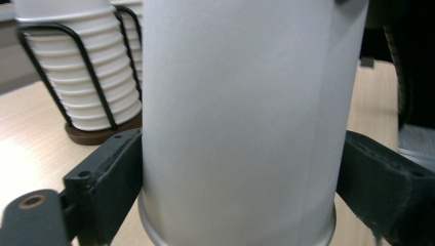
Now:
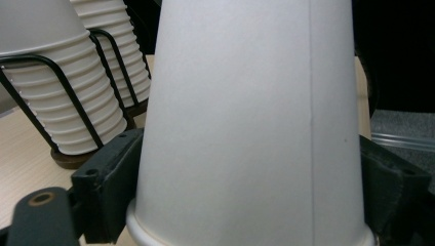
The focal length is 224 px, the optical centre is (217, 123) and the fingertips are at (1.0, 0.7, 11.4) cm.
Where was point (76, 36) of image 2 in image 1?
[100, 9]
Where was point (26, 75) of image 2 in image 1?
[48, 44]
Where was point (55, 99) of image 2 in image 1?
[75, 72]
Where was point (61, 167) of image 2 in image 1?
[73, 141]
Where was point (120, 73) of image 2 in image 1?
[140, 54]
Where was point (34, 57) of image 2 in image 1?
[58, 27]
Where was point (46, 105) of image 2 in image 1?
[65, 77]
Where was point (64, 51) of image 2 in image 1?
[87, 24]
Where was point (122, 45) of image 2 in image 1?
[145, 26]
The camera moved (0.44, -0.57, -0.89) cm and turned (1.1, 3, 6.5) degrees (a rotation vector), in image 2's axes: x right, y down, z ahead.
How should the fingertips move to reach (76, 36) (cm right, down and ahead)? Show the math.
In image 1: (100, 9)
Lens distortion: small
With the camera's turn undone = (100, 9) rotated by (-1.1, -3, -6.5) degrees = (73, 26)
Disparity in y = 26 - 36 = -10 px
Pixels from centre = 26 - 123 = -97 px
Depth = (focal length * move down - pixels from centre * move ahead) / disparity = (224 * (-0.57) - (-97) * (-0.89)) / (-10) = (-127.68 - 86.33) / (-10) = -214.01 / (-10) = 21.4 cm
Right of the camera ~ -13.7 cm
Down from the camera ~ -8.4 cm
Offset = (right, down, depth) - fingertips = (-13.7, -8.4, 21.4) - (1.0, 0.7, 11.4) = (-14.7, -9.1, 10.0) cm
Between the fingers? no
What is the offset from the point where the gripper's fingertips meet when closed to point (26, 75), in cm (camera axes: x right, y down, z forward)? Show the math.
In image 1: (48, 44)
Lens distortion: small
With the camera's turn undone = (48, 44) rotated by (-1.1, -3, -6.5) degrees = (22, 66)
Disparity in y = 66 - 75 = -9 px, too small to triangulate
Depth by eye ~ 20.7 cm
Right of the camera ~ -17.9 cm
Down from the camera ~ -4.5 cm
Offset = (right, down, depth) - fingertips = (-17.9, -4.5, 20.7) - (1.0, 0.7, 11.4) = (-18.9, -5.2, 9.3) cm
Between the fingers? no
